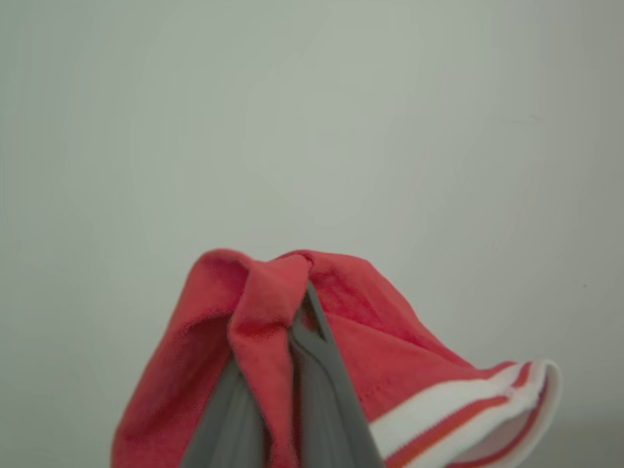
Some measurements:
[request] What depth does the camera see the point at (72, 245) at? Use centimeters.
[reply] Around 58.0cm
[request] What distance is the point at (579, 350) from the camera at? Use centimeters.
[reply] Around 68.0cm
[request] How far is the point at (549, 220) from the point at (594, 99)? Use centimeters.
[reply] Around 22.7cm
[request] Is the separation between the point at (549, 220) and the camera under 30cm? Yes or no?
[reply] No
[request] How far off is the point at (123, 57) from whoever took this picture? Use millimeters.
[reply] Around 557mm
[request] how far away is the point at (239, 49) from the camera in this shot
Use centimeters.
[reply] Around 57.2cm
